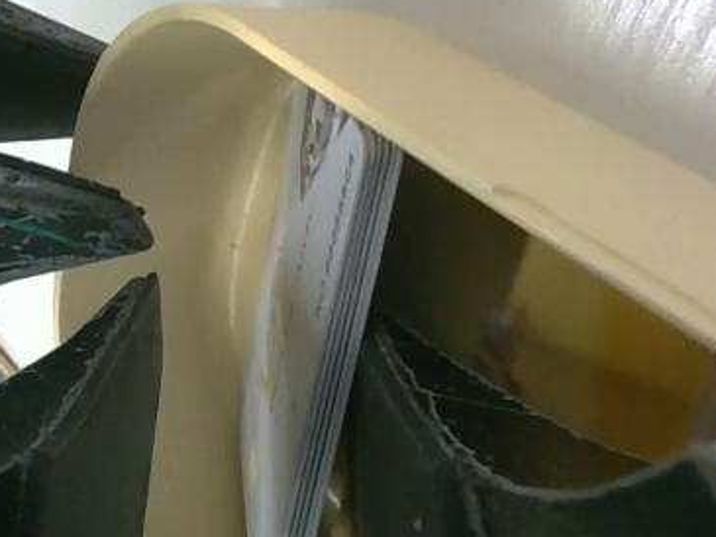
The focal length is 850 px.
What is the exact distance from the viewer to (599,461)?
7.7cm

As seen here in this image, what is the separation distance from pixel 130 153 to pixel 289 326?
46 millimetres

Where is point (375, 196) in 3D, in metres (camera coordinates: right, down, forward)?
(0.002, -0.010, 0.117)

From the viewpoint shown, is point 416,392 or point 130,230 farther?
point 130,230

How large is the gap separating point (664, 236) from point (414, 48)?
0.055m

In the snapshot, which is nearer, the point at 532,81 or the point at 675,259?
the point at 675,259

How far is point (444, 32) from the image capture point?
0.459 feet

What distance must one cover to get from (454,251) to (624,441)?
3.8cm

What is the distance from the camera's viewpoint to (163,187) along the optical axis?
162 mm

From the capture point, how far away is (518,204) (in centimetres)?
8.3

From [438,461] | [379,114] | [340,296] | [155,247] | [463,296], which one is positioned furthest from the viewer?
[155,247]

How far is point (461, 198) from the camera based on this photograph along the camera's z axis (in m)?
0.141

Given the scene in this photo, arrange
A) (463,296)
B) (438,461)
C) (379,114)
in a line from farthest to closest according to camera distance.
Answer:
(463,296) > (379,114) > (438,461)

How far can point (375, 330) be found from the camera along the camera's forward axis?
12.0 centimetres

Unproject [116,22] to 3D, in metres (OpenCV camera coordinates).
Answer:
(-0.062, -0.063, 0.209)

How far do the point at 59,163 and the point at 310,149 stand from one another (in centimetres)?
12.7

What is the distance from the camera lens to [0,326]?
29.7 cm

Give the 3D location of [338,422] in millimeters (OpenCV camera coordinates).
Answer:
(-3, 23, 129)

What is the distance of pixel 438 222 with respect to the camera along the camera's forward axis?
144 millimetres

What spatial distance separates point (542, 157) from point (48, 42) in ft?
0.295

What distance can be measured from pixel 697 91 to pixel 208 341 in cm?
10.5

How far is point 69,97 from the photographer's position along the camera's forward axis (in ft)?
0.494

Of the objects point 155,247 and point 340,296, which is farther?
point 155,247
